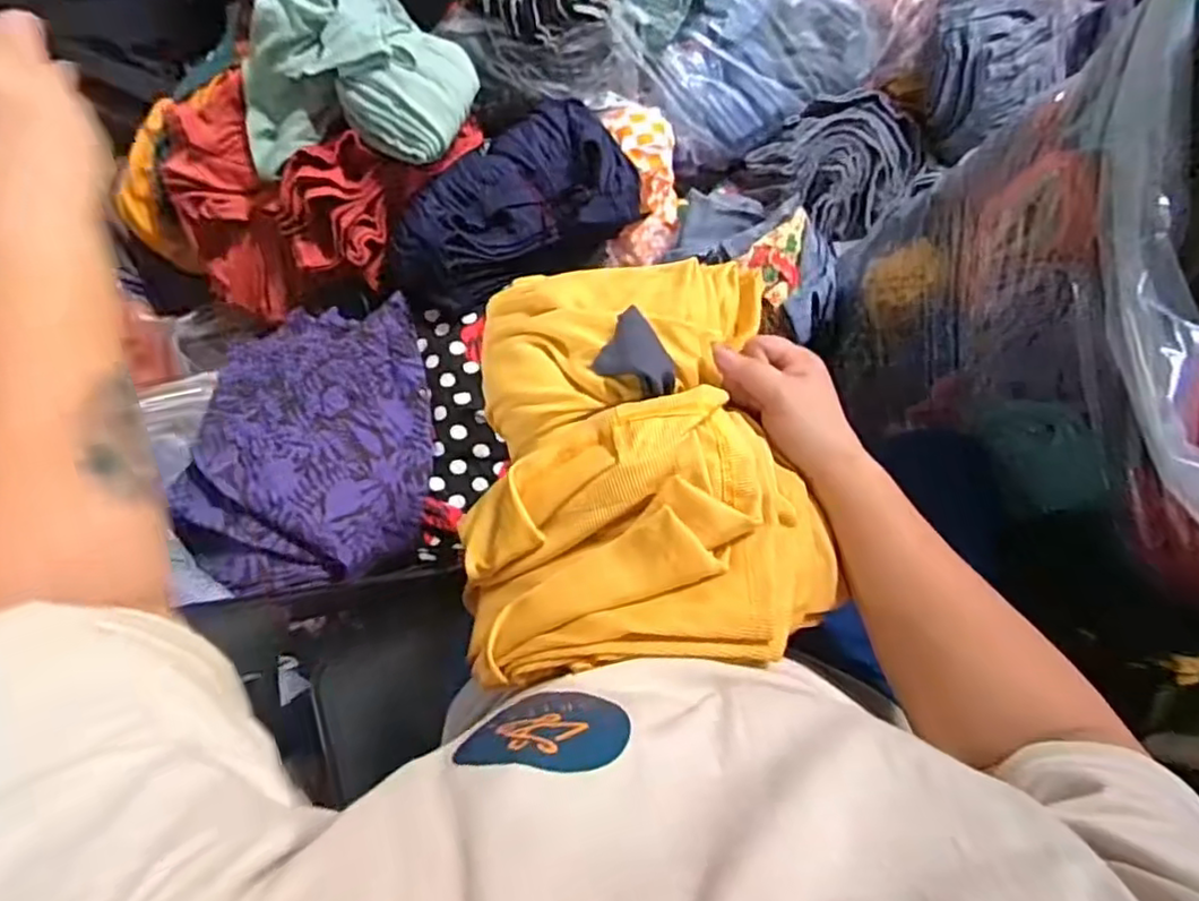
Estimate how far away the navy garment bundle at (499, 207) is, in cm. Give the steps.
Opposite edges: (402, 294), (618, 143)
Actual size ≈ 34.5 cm
Size in the image = √((618 - 402)² + (294 - 143)²) = 264 px
Focal length ≈ 710 px
Distance from the camera = focal length · actual size / size in the image = 710 · 34.5 / 264 = 92.8 cm
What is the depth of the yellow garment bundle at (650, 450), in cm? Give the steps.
Opposite edges: (650, 265), (650, 657)
Actual size ≈ 27.0 cm
Size in the image = 657 - 265 = 392 px
Distance from the camera = focal length · actual size / size in the image = 710 · 27.0 / 392 = 48.9 cm
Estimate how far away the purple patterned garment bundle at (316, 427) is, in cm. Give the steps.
Opposite edges: (299, 311), (299, 587)
Actual size ≈ 31.2 cm
Size in the image = 587 - 311 = 276 px
Distance from the camera = focal length · actual size / size in the image = 710 · 31.2 / 276 = 80.3 cm
